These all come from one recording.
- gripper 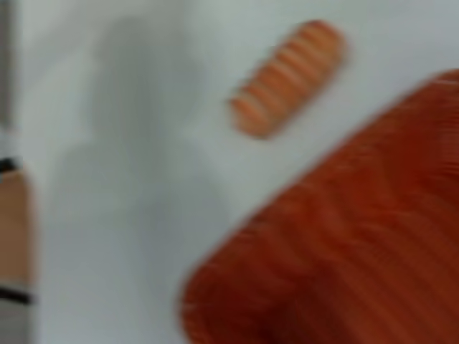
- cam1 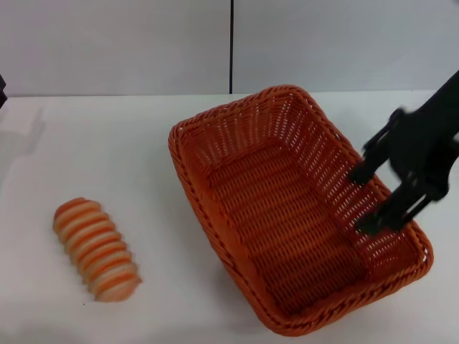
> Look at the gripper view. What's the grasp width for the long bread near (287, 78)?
about 5.8cm
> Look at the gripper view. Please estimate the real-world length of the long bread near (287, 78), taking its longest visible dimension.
about 14.2cm
